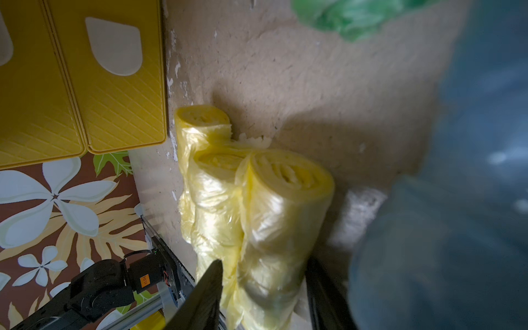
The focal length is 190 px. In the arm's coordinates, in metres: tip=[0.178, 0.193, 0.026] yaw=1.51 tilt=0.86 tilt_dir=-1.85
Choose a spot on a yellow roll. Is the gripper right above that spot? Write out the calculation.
Yellow roll: at (286, 187)
Spot straight below the gripper: (264, 269)
Gap right in the image ≈ 0.018 m
Gap up in the image ≈ 0.050 m
Image right, in the arm's axes = (cos(yaw), sin(yaw)) = (cos(1.51), sin(1.51)) = (0.061, 0.998)
Image up, in the arm's axes = (-sin(yaw), cos(yaw)) = (-0.998, 0.061)
Move = gap right × image right + gap up × image up = 0.018 × (0.061, 0.998) + 0.050 × (-0.998, 0.061) = (-0.049, 0.021) m
Goal = tip + move = (0.178, 0.193) + (-0.049, 0.021) = (0.129, 0.214) m
Distance to move = √((-0.049)² + 0.021²) = 0.053 m
Lined up (within 0.02 m)? 0.053 ≥ 0.02, so no
